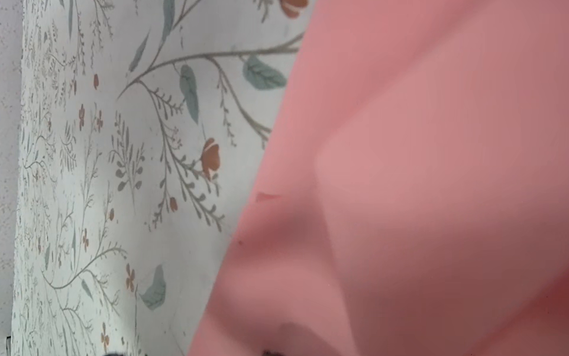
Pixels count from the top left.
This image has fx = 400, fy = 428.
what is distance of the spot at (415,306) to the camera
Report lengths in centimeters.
7.4
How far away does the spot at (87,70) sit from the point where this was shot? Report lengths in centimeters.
24.0
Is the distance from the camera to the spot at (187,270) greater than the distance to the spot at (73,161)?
No
